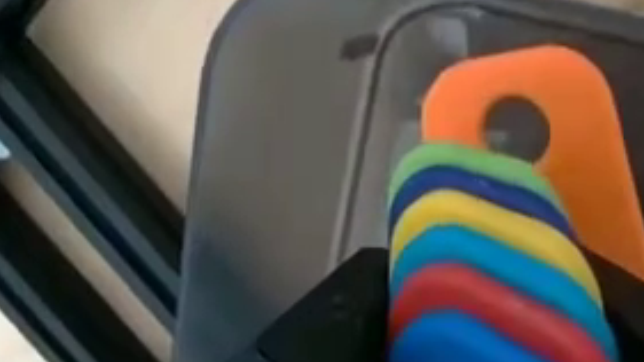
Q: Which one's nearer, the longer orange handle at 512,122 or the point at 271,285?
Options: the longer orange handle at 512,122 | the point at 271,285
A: the longer orange handle at 512,122
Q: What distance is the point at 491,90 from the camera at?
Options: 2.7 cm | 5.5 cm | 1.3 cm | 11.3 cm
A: 11.3 cm
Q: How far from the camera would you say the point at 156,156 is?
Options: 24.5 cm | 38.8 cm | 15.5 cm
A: 24.5 cm
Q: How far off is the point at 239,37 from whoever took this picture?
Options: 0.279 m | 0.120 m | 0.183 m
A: 0.183 m
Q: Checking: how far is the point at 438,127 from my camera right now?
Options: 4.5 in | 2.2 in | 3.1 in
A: 4.5 in
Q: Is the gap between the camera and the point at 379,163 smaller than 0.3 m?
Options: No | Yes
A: Yes
